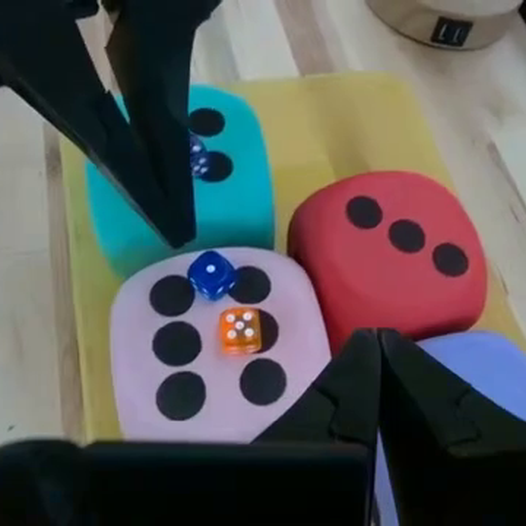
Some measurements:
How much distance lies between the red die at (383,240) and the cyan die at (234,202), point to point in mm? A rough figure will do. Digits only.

67

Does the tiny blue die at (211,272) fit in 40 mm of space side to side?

Yes.

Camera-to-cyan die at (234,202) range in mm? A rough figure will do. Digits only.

206

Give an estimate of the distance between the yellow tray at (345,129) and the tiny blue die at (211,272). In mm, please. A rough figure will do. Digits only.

199

